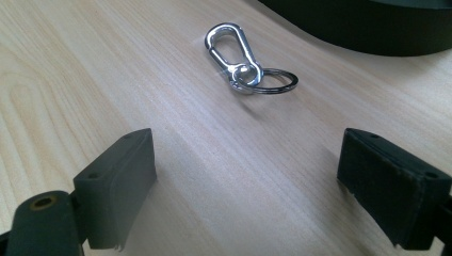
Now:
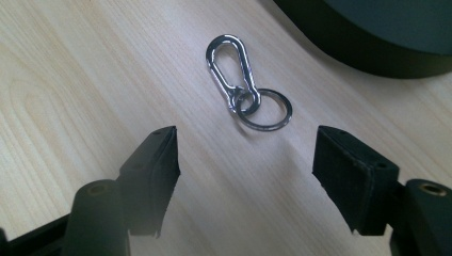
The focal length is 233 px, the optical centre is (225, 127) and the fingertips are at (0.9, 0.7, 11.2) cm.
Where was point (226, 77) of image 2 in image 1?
[226, 59]
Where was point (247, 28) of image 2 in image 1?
[243, 25]
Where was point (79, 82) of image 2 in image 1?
[73, 72]
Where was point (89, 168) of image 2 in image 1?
[72, 159]
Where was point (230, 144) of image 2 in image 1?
[234, 121]
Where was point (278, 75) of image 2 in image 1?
[278, 58]
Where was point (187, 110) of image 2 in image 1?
[185, 91]
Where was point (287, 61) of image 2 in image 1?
[285, 46]
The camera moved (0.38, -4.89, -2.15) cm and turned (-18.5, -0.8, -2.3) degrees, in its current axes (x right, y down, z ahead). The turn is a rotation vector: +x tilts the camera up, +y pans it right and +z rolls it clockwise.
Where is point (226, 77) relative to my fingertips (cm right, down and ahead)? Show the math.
In image 1: (226, 59)
Lens distortion: small
Corrected for the turn = (226, 59) rotated by (18.5, 0.8, 2.3) degrees = (235, -35)
Shift in y = -35 − 77 = -112 px
Pixels from centre = -35 − 127 = -162 px
Depth = (focal length × move down − pixels from centre × move ahead) / shift = (233 × (-4.89) − (-162) × (-2.15)) / (-112) = (-1139.37 − 348.3) / (-112) = -1487.67 / (-112) = 13.3 cm
Right of the camera = (x − centre x) × depth / focal length = (226 − 225) × 13.3 / 233 = 0.1 cm
Down from the camera = (y − centre y) × depth / focal length = (77 − 127) × 13.3 / 233 = -2.9 cm
Offset = (right, down, depth) − fingertips = (0.1, -2.9, 13.3) − (0.9, 0.7, 11.2) = (-0.8, -3.6, 2.1) cm
Would closing now pinch that exact spot? no
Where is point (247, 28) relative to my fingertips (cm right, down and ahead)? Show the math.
In image 1: (243, 25)
Lens distortion: small
Corrected for the turn = (243, 25) rotated by (18.5, 0.8, 2.3) degrees = (258, -83)
Shift in y = -83 − 28 = -111 px
Pixels from centre = -83 − 127 = -210 px
Depth = (focal length × move down − pixels from centre × move ahead) / shift = (233 × (-4.89) − (-210) × (-2.15)) / (-111) = (-1139.37 − 451.5) / (-111) = -1590.87 / (-111) = 14.3 cm
Right of the camera = (x − centre x) × depth / focal length = (247 − 225) × 14.3 / 233 = 1.4 cm
Down from the camera = (y − centre y) × depth / focal length = (28 − 127) × 14.3 / 233 = -6.1 cm
Offset = (right, down, depth) − fingertips = (1.4, -6.1, 14.3) − (0.9, 0.7, 11.2) = (0.5, -6.8, 3.1) cm
Would closing now pinch that exact spot? no
